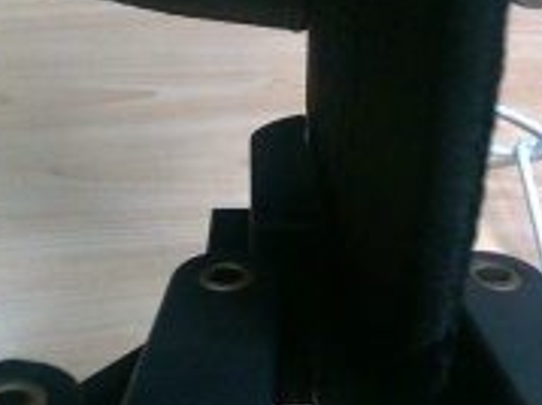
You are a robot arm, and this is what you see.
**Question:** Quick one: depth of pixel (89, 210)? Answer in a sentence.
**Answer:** Its depth is about 28.4 cm.

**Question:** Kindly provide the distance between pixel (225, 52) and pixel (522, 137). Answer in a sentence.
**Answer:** It's about 18.2 cm.

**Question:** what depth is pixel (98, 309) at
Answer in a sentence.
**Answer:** It's 25.6 cm away.

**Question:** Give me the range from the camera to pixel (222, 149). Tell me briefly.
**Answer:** About 32.8 cm.

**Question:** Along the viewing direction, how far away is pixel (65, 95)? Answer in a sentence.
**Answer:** The depth is 32.6 cm.

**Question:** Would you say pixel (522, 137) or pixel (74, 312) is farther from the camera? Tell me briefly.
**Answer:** Farther: pixel (522, 137)

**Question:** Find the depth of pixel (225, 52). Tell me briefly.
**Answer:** Maybe 37.8 cm.

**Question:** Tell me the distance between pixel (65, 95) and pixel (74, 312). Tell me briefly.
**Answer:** About 12.5 cm, straight-line.

